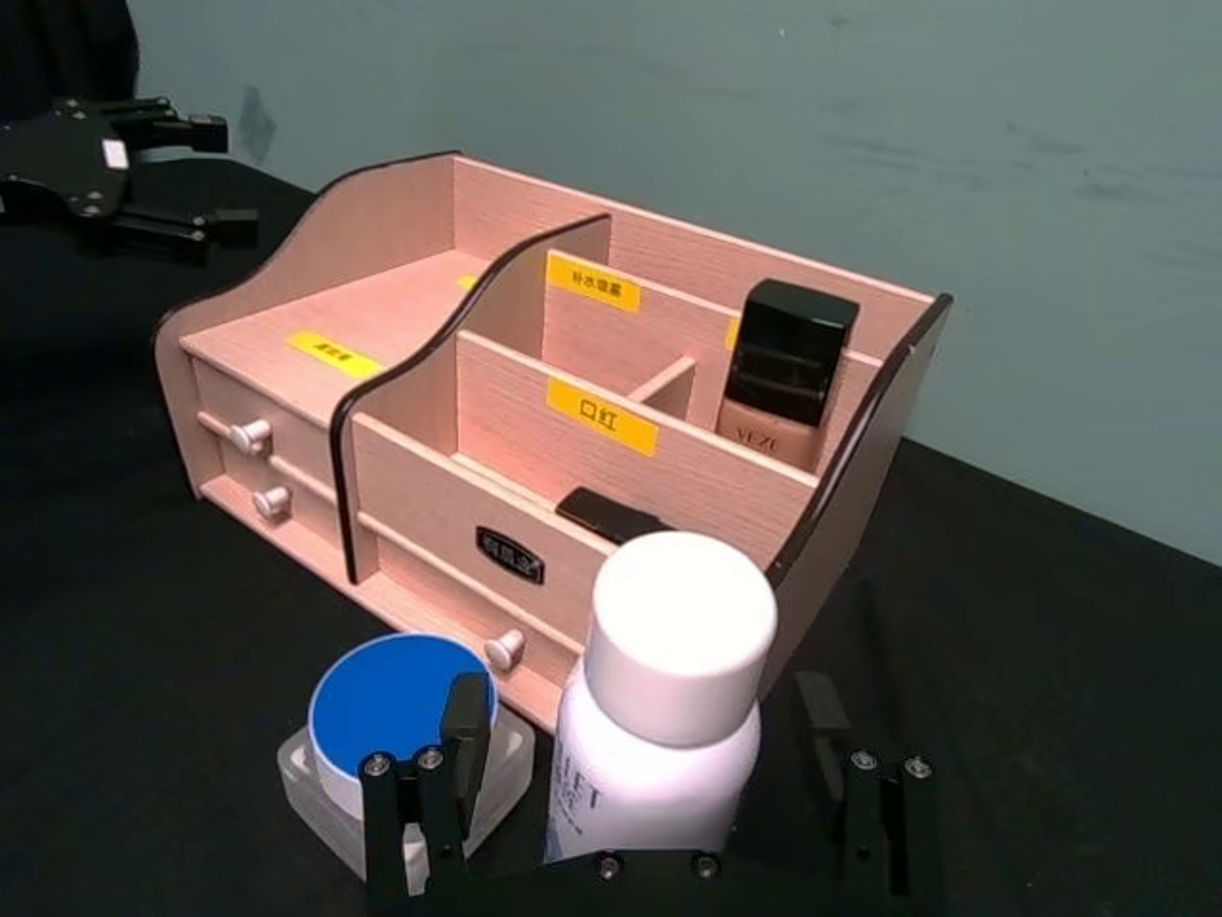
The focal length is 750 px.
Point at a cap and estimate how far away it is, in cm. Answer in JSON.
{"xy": [684, 606], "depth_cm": 14.0}
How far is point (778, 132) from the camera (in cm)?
46.5
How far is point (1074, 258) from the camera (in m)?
0.399
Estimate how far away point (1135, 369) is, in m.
0.403
